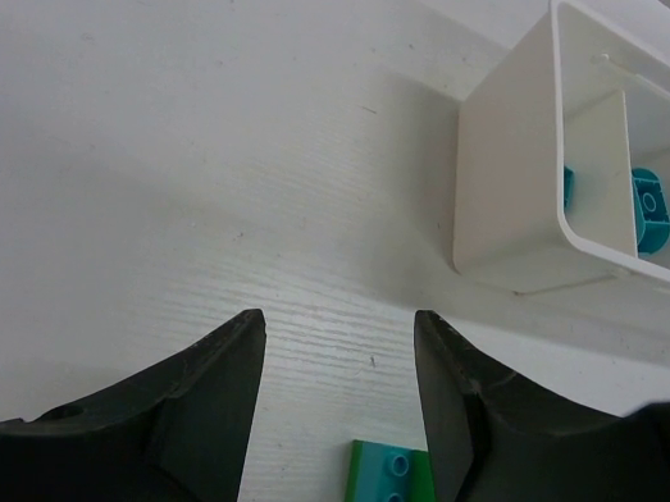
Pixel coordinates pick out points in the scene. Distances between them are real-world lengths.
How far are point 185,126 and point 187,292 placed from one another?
8.3 cm

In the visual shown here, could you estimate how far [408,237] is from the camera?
28.9 centimetres

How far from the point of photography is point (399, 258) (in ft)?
0.93

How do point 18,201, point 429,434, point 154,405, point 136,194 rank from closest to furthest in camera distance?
1. point 154,405
2. point 429,434
3. point 18,201
4. point 136,194

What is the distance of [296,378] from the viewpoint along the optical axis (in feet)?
0.79

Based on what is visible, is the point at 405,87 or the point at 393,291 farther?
the point at 405,87

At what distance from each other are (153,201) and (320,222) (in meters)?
0.08

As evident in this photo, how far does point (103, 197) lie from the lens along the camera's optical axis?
227mm

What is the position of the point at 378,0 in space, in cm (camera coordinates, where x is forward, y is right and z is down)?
(33.0, 2.9, -16.4)

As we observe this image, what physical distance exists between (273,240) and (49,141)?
0.11m

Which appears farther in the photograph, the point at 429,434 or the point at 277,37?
the point at 277,37

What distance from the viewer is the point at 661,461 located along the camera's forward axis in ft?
0.11

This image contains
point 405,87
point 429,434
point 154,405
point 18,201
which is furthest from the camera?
point 405,87

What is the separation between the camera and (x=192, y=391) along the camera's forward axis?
0.289ft

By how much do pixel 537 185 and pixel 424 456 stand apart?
13.3cm

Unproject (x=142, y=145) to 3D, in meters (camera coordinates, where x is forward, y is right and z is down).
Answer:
(0.241, -0.090, -0.049)

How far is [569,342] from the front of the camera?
0.32 meters

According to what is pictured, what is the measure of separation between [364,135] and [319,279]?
0.308 feet

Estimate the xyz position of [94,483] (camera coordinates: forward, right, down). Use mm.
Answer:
(57, -27, 26)

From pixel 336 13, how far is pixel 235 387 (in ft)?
0.87

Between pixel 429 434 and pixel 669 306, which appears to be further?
pixel 669 306

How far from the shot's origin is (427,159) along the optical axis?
1.020 feet

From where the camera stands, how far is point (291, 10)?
11.73 inches
